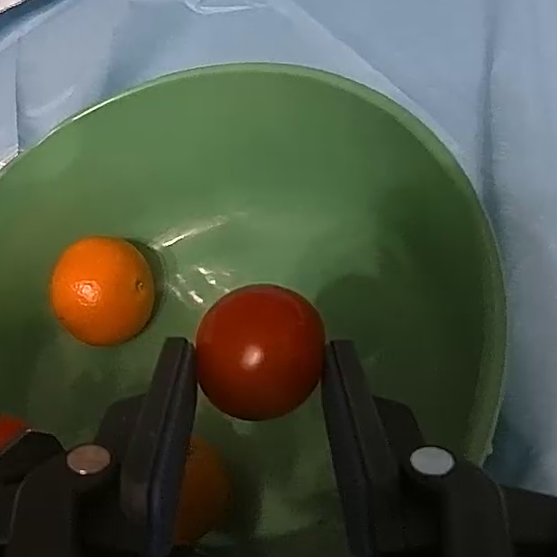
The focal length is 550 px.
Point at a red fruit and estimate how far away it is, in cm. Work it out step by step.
Pixel: (260, 362)
Endpoints: (254, 284), (267, 420)
Span in the image = sqrt((267 - 254)**2 + (420 - 284)**2) = 137 px
Real span ~ 2.9 cm
Distance = focal length * real span / span in the image = 550 * 2.9 / 137 = 11.6 cm
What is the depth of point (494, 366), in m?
0.10
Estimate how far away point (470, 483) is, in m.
0.07
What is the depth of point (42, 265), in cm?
22.5
